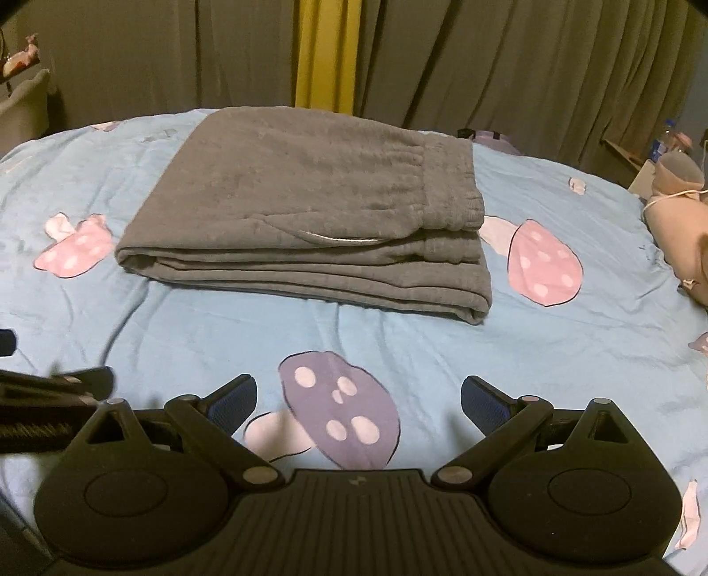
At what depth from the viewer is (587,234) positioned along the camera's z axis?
0.397m

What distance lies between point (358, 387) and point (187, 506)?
7.14 inches

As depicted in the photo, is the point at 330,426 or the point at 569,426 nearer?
the point at 569,426

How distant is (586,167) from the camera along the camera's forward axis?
113.0 centimetres

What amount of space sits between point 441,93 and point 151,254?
1.233m

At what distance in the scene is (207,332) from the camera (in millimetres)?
240

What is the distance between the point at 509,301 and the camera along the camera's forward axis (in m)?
0.300

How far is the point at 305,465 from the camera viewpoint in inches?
7.29

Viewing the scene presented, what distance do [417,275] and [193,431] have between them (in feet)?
0.721

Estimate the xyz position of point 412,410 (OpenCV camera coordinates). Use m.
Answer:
(0.037, 0.075, 0.218)

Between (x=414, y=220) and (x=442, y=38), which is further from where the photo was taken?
(x=442, y=38)

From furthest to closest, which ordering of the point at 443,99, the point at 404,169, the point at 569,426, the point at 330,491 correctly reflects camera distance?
the point at 443,99
the point at 404,169
the point at 569,426
the point at 330,491

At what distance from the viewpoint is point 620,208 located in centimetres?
47.6

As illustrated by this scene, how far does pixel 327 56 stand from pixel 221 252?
3.504 ft

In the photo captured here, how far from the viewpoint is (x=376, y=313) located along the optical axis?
0.268 meters

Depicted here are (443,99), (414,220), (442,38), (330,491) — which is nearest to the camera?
(330,491)

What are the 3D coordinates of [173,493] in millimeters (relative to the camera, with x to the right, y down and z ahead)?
(-34, 35, 46)

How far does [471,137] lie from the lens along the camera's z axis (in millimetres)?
1132

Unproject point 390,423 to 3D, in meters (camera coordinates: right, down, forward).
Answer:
(0.021, 0.080, 0.207)

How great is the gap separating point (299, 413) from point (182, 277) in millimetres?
154

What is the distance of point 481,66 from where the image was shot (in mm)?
960

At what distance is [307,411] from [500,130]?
1.348 m

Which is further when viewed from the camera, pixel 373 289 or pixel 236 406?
pixel 373 289
